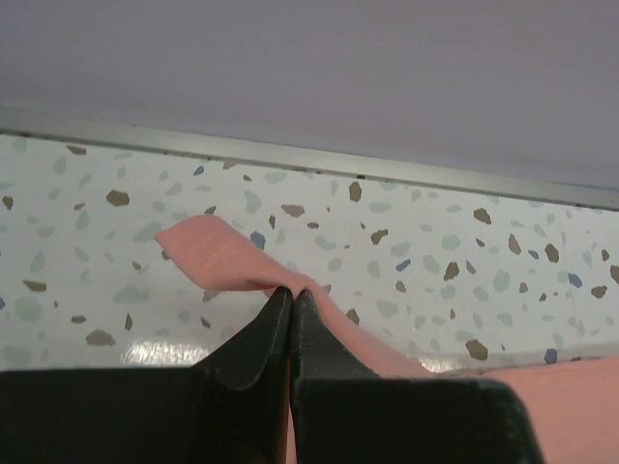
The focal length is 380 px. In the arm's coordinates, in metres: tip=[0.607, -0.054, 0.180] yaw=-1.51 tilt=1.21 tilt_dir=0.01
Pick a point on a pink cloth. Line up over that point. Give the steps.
Pink cloth: at (571, 398)
Spot straight below the gripper: (276, 339)
Offset right in the image ≈ 0.242 m
Offset up in the image ≈ -0.046 m
Image right, in the arm's axes = (cos(yaw), sin(yaw)) = (cos(-1.51), sin(-1.51)) = (0.061, -0.998)
Image up, in the arm's axes = (-sin(yaw), cos(yaw)) = (0.998, 0.061)
Move = offset right · image right + offset up · image up = 0.242 · (0.061, -0.998) + (-0.046) · (0.998, 0.061) = (-0.031, -0.244) m
New position = tip + move = (0.607, -0.054) + (-0.031, -0.244) = (0.576, -0.298) m
Length of the move = √((-0.031)² + (-0.244)²) = 0.246 m
Lined up before the move (within 0.02 m)? 0.246 ≥ 0.02, so no
